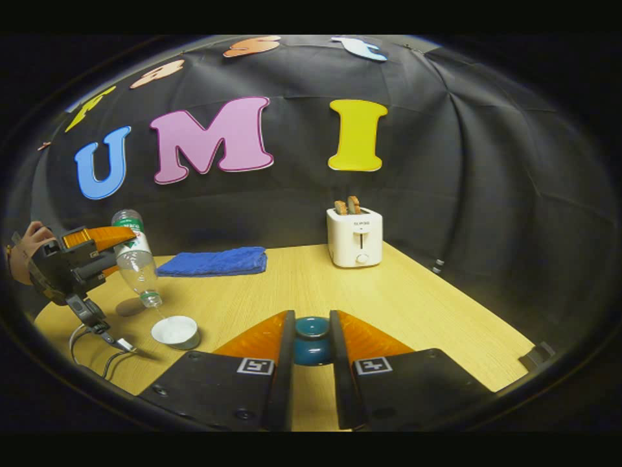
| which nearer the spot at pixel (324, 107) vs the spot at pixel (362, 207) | The spot at pixel (324, 107) |
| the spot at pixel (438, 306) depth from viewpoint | 258 mm |
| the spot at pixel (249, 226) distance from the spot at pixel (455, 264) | 662 mm |
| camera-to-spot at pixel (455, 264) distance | 484 mm |
